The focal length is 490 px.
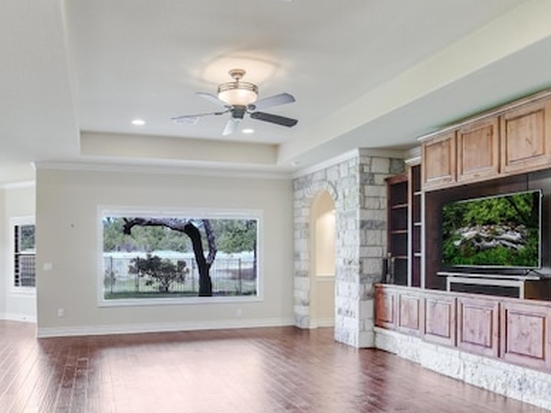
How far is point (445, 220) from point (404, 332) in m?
1.57

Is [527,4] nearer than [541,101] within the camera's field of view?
Yes

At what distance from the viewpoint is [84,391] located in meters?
4.66

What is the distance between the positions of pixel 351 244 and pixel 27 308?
22.2 feet

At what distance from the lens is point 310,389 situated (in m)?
4.92

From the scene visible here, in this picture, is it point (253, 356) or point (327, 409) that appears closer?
point (327, 409)

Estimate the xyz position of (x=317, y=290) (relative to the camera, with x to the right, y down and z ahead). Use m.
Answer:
(0.78, 1.59, 9.22)

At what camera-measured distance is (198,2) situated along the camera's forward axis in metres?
3.64

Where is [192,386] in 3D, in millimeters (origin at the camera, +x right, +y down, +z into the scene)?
(-870, 1892, 4915)

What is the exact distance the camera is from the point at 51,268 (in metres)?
7.72

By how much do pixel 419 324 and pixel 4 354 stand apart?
5606 millimetres

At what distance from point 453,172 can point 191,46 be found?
3.25 m

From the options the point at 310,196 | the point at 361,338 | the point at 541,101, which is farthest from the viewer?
the point at 310,196

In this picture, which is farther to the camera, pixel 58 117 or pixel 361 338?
pixel 361 338

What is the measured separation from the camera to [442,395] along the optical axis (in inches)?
191

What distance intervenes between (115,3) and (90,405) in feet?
11.1

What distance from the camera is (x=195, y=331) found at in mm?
8345

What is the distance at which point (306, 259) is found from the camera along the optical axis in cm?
897

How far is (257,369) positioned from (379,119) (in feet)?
10.5

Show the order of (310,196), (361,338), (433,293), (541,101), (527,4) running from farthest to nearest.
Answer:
(310,196) > (361,338) > (433,293) > (541,101) > (527,4)

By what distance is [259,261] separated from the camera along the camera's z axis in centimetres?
909

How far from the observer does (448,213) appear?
6.15 metres

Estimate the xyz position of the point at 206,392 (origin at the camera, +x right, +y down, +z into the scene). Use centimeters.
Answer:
(-69, 187, 472)
